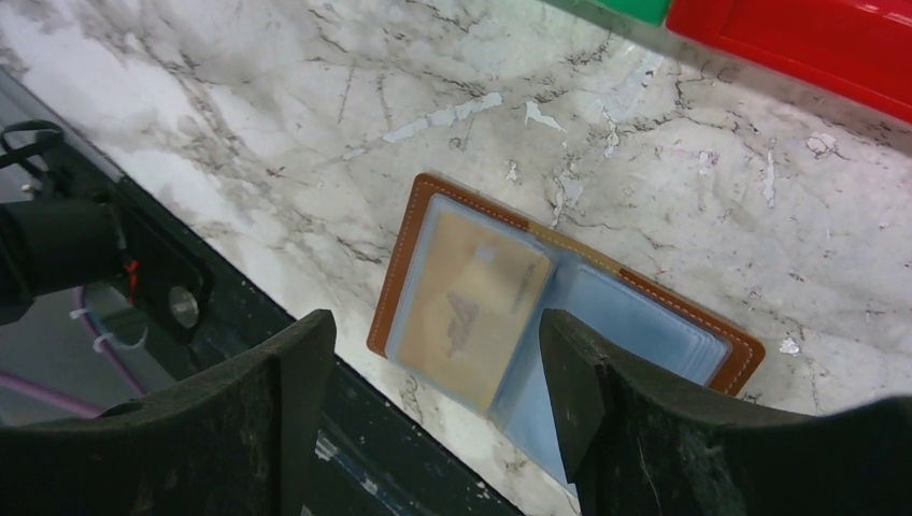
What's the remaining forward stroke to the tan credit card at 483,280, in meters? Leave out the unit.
0.05
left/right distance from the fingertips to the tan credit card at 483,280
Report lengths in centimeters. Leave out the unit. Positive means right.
2
